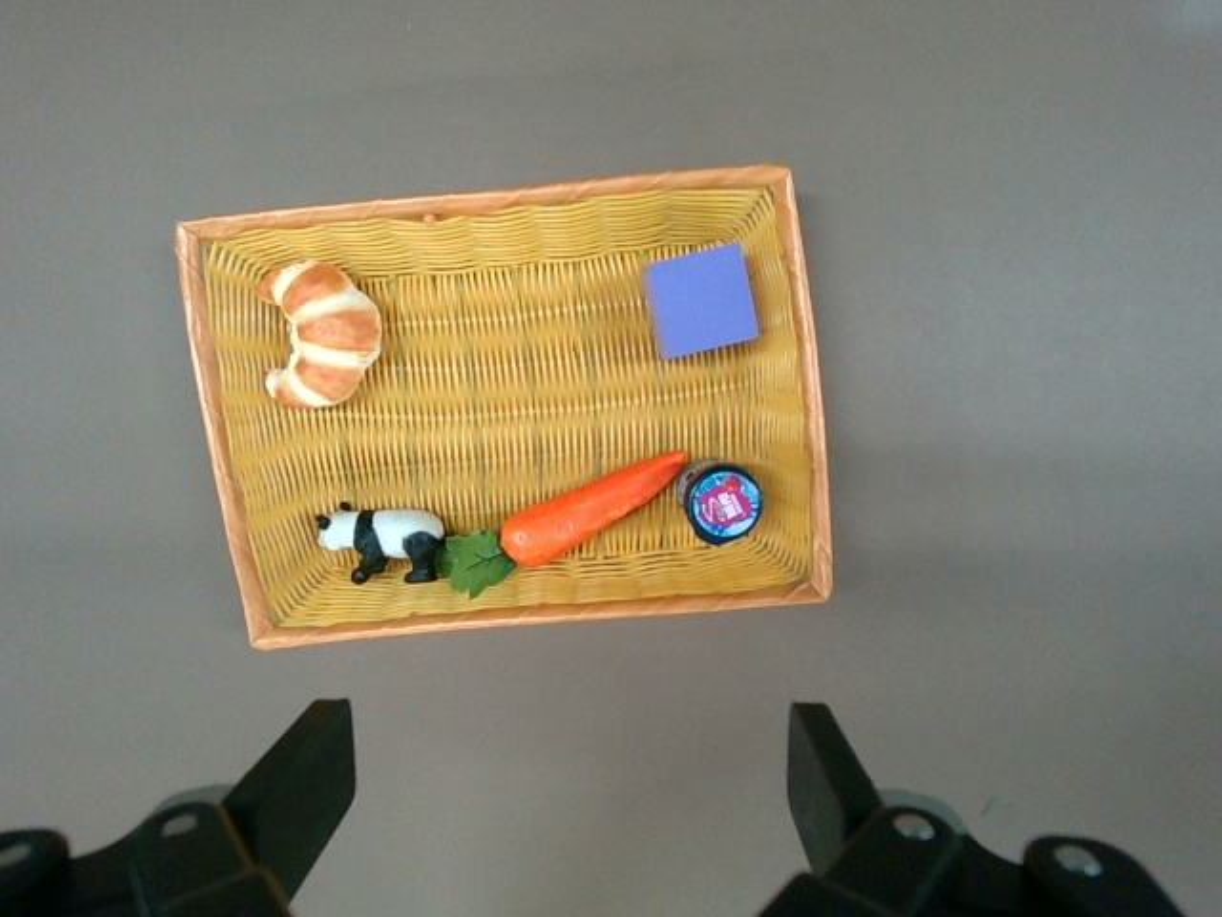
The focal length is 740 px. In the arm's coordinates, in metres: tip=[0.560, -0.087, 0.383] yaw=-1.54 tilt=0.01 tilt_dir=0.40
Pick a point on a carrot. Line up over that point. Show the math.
Carrot: pixel (545, 530)
Spot straight below the gripper: (604, 516)
Error right in the picture ≈ -0.041 m
Error up in the picture ≈ -0.008 m
Picture right, in the arm's axes = (cos(yaw), sin(yaw)) = (cos(-1.54), sin(-1.54)) = (0.031, -1.000)
Picture up, in the arm's axes = (-sin(yaw), cos(yaw)) = (1.000, 0.031)
Move = error right * picture right + error up * picture up = -0.041 * (0.031, -1.000) + (-0.008) * (1.000, 0.031) = (-0.009, 0.041) m
Goal = tip + move = (0.560, -0.087) + (-0.009, 0.041) = (0.551, -0.046) m
Length of the move = sqrt((-0.009)^2 + 0.041^2) = 0.042 m
Already lined up (within 0.02 m)? 0.042 >= 0.02, so no
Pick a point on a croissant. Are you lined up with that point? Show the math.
Croissant: pixel (333, 316)
Spot straight below the gripper: (604, 516)
Error right in the picture ≈ -0.176 m
Error up in the picture ≈ 0.138 m
Picture right, in the arm's axes = (cos(yaw), sin(yaw)) = (cos(-1.54), sin(-1.54)) = (0.031, -1.000)
Picture up, in the arm's axes = (-sin(yaw), cos(yaw)) = (1.000, 0.031)
Move = error right * picture right + error up * picture up = -0.176 * (0.031, -1.000) + 0.138 * (1.000, 0.031) = (0.133, 0.180) m
Goal = tip + move = (0.560, -0.087) + (0.133, 0.180) = (0.693, 0.093) m
Length of the move = sqrt(0.133^2 + 0.180^2) = 0.224 m
Lined up (within 0.02 m)? 0.224 >= 0.02, so no
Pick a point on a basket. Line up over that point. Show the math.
Basket: pixel (520, 381)
Spot straight below the gripper: (604, 516)
Error right in the picture ≈ -0.060 m
Error up in the picture ≈ 0.096 m
Picture right, in the arm's axes = (cos(yaw), sin(yaw)) = (cos(-1.54), sin(-1.54)) = (0.031, -1.000)
Picture up, in the arm's axes = (-sin(yaw), cos(yaw)) = (1.000, 0.031)
Move = error right * picture right + error up * picture up = -0.060 * (0.031, -1.000) + 0.096 * (1.000, 0.031) = (0.094, 0.063) m
Goal = tip + move = (0.560, -0.087) + (0.094, 0.063) = (0.654, -0.024) m
Length of the move = sqrt(0.094^2 + 0.063^2) = 0.113 m
Already lined up (within 0.02 m)? 0.113 >= 0.02, so no
